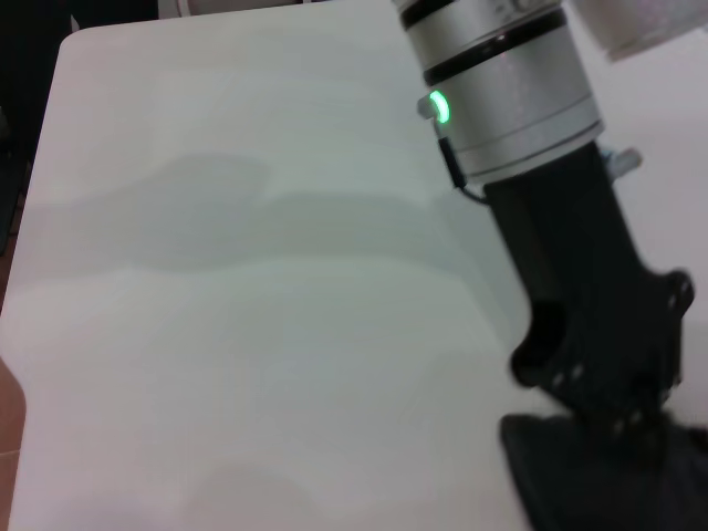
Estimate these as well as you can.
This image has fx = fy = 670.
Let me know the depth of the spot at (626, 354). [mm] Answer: 277 millimeters
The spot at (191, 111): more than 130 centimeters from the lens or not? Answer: no
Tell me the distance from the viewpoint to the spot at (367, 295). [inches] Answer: 16.1 inches
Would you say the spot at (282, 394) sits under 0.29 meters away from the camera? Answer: no
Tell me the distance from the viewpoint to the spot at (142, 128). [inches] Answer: 20.9 inches
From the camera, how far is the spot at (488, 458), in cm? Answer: 33.6 centimeters
